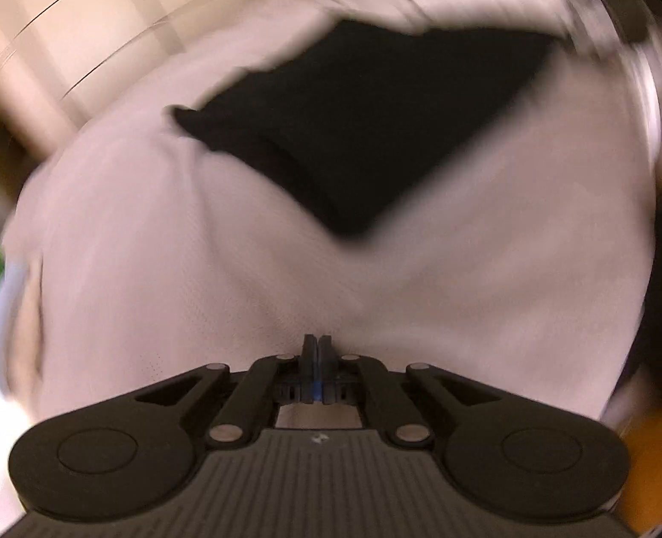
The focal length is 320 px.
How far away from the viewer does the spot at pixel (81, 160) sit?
Its depth is about 17 inches.

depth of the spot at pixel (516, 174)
7 inches.

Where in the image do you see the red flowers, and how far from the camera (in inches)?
I can't find the red flowers in this picture.

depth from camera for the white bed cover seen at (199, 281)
Depth: 8 inches.

